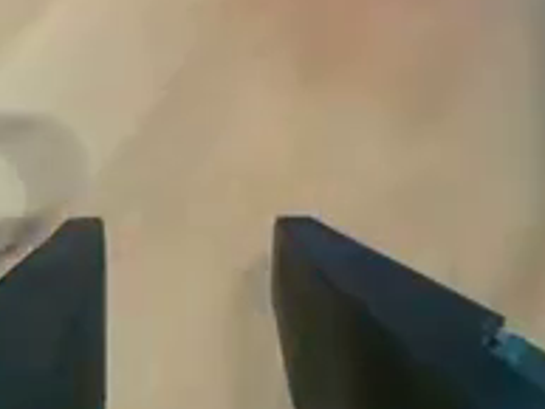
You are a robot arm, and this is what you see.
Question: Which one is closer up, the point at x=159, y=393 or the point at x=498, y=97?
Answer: the point at x=159, y=393

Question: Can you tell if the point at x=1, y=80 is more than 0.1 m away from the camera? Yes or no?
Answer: yes

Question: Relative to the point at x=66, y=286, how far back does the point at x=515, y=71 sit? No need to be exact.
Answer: 0.31 m

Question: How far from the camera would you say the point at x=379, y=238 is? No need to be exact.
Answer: 0.33 m

